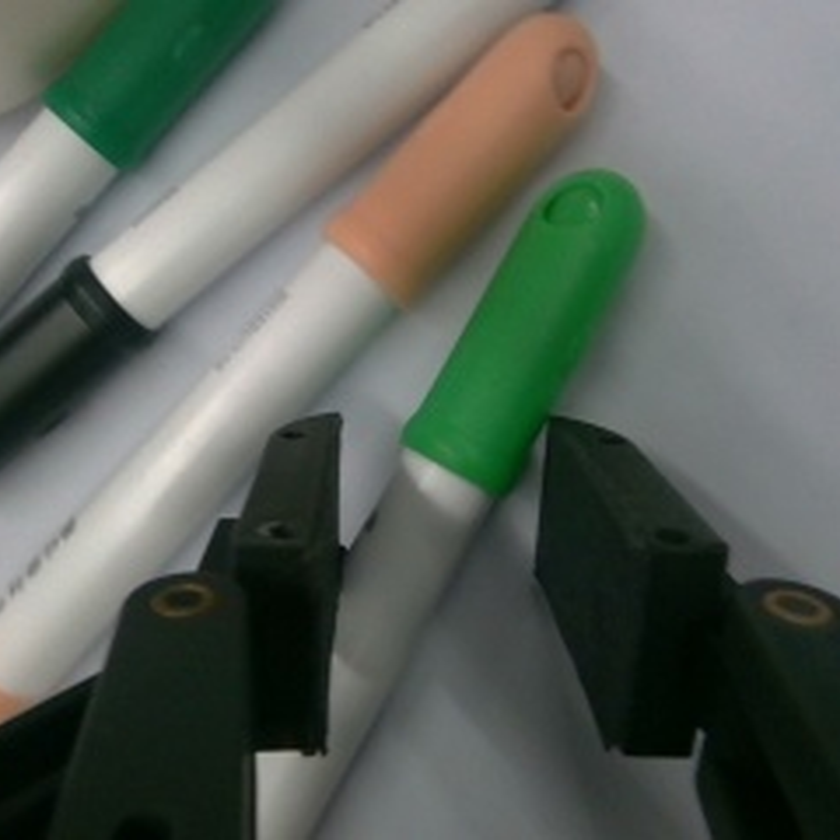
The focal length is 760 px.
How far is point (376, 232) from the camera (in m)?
0.11
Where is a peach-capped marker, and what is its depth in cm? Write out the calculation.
Pixel: (453, 176)
Endpoints: (243, 343), (310, 404)
Apparent size = √((310 - 243)² + (404 - 343)²) = 91 px
Real size ≈ 1.3 cm
Distance = focal length · real size / apparent size = 760 · 1.3 / 91 = 10.9 cm
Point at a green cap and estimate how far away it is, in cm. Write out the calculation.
Pixel: (474, 428)
Endpoints: (451, 471), (614, 177)
Apparent size = √((614 - 451)² + (471 - 177)²) = 336 px
Real size ≈ 4.7 cm
Distance = focal length · real size / apparent size = 760 · 4.7 / 336 = 10.6 cm
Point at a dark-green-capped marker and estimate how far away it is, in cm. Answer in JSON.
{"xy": [169, 43], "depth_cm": 11.9}
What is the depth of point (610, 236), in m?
0.11
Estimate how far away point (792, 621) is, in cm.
6.3
